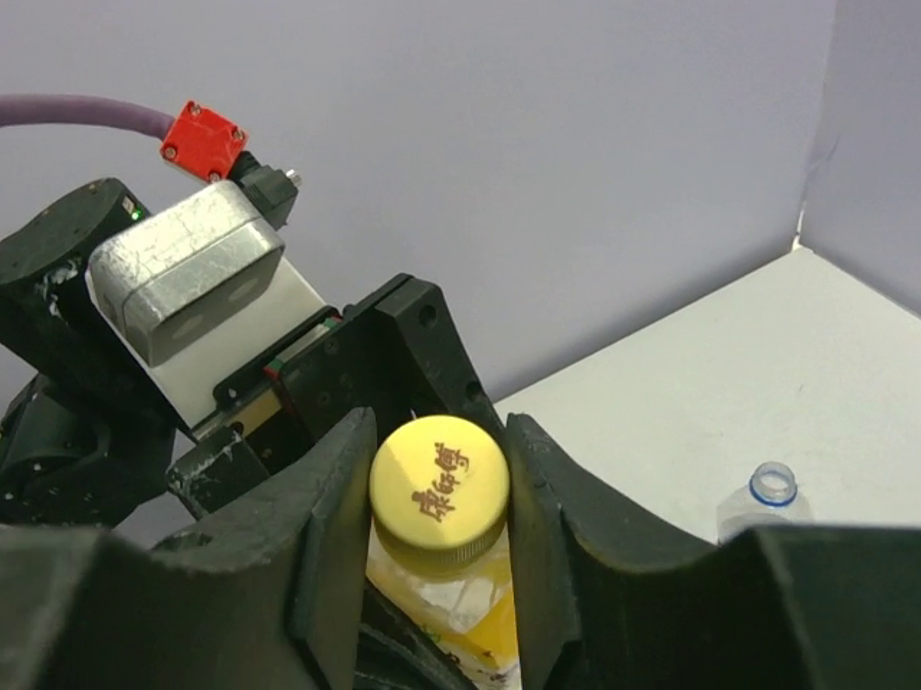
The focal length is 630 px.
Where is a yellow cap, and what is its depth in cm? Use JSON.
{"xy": [441, 485], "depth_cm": 12.8}
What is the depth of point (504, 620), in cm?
17.0
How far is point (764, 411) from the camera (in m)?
0.736
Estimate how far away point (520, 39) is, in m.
0.557
